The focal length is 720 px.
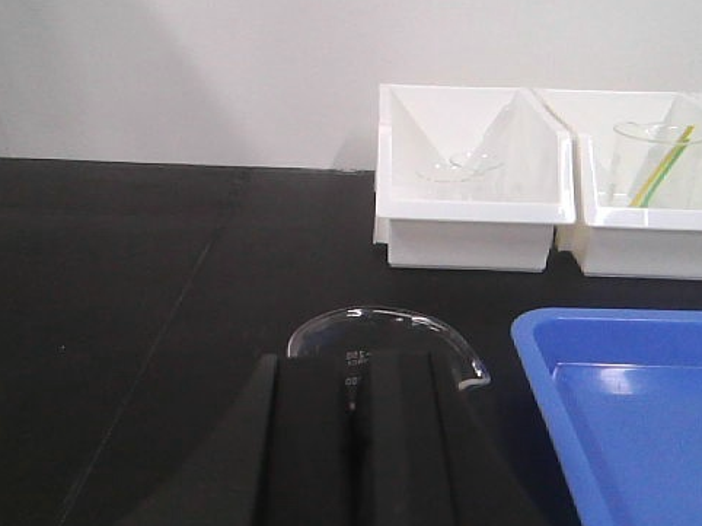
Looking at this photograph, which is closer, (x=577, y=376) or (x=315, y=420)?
(x=315, y=420)

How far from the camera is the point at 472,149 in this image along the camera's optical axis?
75.5 centimetres

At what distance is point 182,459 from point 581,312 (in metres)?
0.261

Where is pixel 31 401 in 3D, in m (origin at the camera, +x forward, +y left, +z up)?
(0.426, 0.187, -0.081)

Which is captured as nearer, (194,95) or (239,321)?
(239,321)

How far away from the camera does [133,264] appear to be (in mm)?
593

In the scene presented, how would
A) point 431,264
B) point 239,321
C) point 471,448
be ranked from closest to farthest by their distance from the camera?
point 471,448 → point 239,321 → point 431,264

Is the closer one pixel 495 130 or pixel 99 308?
pixel 99 308

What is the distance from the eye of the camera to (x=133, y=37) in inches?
30.89

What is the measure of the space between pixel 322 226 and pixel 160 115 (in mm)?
280

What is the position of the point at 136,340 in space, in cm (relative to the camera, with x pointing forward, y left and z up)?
(48.9, 14.5, -5.2)

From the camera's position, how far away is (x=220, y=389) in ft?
1.440

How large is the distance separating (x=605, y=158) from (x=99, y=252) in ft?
1.642

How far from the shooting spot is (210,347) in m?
0.481

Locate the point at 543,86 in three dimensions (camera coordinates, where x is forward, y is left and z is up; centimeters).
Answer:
(78.7, -21.5, 19.6)

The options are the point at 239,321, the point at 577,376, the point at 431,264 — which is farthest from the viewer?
the point at 431,264

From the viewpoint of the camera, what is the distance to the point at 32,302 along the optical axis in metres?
0.533

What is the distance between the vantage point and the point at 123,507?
1.159 feet

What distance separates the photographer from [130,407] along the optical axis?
42.4 centimetres

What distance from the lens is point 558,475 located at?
376mm

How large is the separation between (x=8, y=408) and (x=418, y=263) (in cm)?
31.6

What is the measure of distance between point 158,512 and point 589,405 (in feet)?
1.279

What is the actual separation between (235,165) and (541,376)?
0.531m
